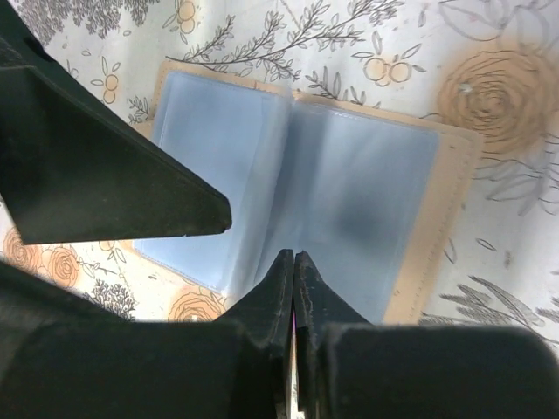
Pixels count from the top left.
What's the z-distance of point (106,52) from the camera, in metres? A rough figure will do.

0.22 metres

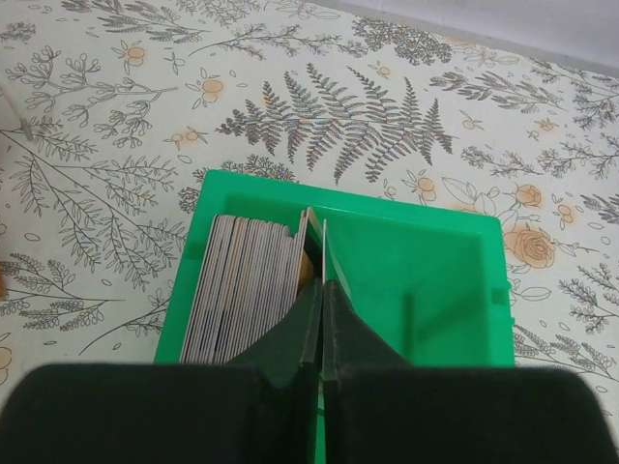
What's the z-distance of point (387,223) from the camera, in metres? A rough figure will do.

0.18 metres

